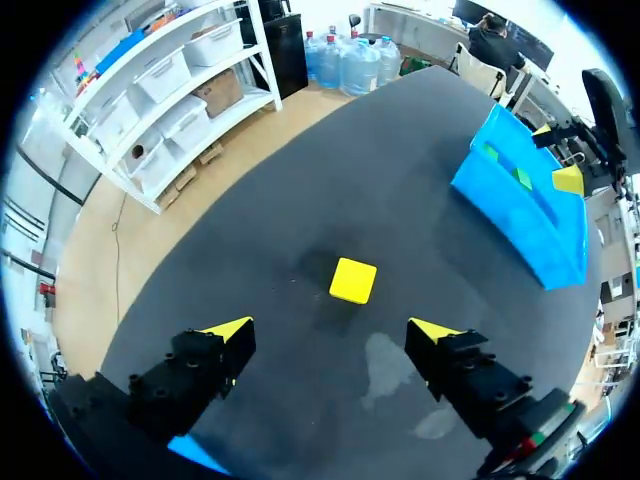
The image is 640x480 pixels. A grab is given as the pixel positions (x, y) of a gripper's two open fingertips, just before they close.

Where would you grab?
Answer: [[322, 275], [379, 292]]

